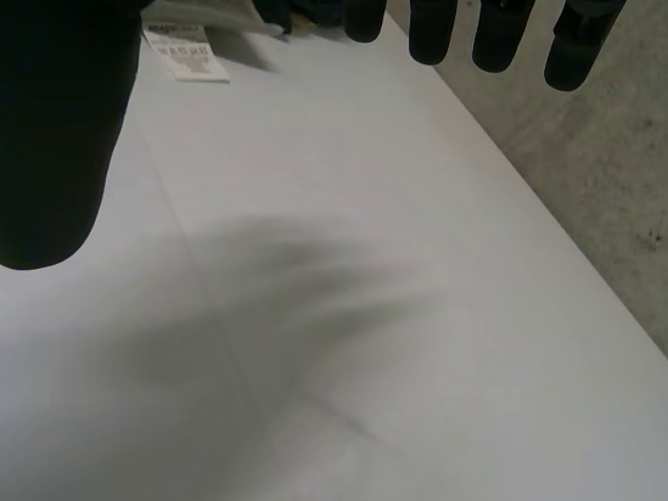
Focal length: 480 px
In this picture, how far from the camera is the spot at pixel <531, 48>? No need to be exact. 64cm
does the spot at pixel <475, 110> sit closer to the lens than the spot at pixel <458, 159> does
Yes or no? no
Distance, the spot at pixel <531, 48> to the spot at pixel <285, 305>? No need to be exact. 58cm
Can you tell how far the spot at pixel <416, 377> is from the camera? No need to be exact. 26cm
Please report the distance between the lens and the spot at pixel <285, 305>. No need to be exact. 24cm
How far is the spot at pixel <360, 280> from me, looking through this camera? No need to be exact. 28cm
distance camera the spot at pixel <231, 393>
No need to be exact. 20cm
